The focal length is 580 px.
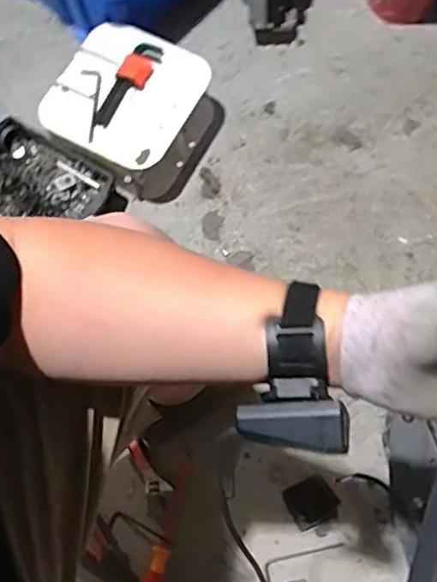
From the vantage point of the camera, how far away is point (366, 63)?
3.589ft

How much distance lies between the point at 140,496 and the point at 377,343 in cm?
65.8

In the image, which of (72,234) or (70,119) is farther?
(70,119)

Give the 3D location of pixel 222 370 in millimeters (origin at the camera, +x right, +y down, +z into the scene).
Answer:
(3, 51, 367)

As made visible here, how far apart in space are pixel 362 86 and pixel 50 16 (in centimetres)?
63.8

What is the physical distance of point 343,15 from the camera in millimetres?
1145

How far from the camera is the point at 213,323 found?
0.357 m

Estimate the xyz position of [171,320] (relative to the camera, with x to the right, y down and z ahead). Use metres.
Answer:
(-0.029, 0.018, 0.357)

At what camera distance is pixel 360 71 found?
3.572 ft

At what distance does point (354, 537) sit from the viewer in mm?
855

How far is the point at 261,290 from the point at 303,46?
90.7 centimetres

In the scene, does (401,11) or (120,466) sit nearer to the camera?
(120,466)

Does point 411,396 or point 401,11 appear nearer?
point 411,396

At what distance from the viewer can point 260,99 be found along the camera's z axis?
1.098m

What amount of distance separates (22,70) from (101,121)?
298mm

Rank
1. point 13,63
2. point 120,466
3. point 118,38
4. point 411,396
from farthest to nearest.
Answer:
point 13,63
point 118,38
point 120,466
point 411,396

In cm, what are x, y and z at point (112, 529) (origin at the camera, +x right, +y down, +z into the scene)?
(-16.3, 36.7, 88.7)

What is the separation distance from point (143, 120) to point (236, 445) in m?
0.551

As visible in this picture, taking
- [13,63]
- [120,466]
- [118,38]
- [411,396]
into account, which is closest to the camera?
[411,396]

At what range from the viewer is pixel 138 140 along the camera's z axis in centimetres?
96.3

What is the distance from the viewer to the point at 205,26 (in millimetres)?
1151

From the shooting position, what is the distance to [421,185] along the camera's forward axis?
1.022m

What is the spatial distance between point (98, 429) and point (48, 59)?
0.933 meters
